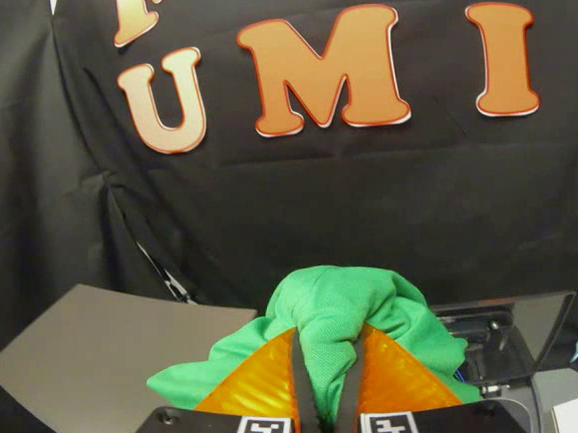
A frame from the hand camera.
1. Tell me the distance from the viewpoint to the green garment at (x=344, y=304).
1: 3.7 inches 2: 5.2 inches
2
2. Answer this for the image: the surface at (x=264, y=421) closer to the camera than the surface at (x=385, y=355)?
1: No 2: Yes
2
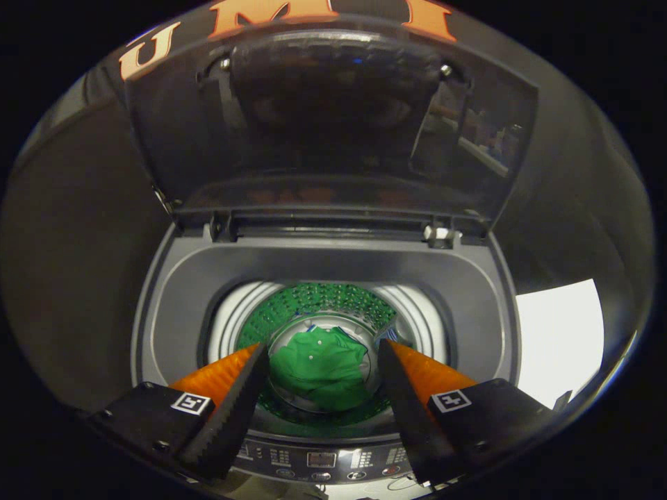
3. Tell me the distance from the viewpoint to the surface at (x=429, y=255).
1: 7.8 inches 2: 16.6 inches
1
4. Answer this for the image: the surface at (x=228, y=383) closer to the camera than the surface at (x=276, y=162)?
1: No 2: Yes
2
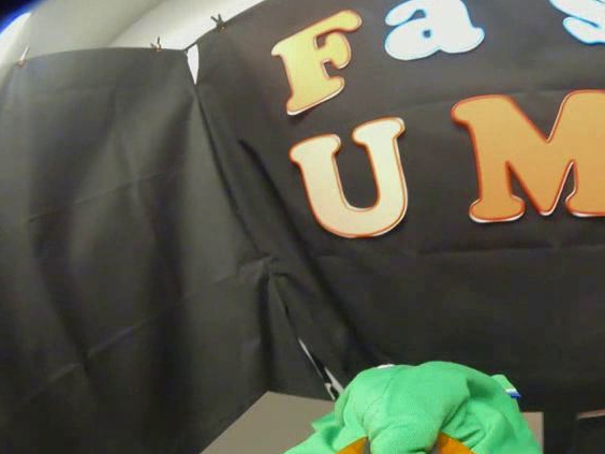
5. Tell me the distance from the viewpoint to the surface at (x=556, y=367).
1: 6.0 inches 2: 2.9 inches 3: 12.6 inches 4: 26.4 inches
4
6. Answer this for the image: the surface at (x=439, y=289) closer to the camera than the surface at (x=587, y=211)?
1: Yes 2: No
2
